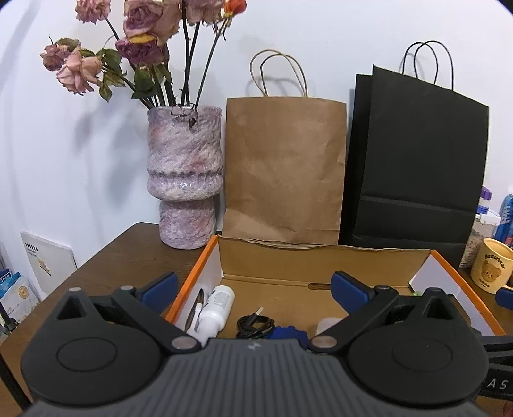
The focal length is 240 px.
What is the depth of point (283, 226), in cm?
40.0
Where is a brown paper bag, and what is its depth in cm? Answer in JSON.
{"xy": [285, 145], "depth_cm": 37.0}
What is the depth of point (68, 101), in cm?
44.6
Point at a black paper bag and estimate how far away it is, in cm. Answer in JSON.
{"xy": [419, 141], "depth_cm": 28.7}
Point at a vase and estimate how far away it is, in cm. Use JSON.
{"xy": [186, 155], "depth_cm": 33.5}
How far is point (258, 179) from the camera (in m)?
0.395
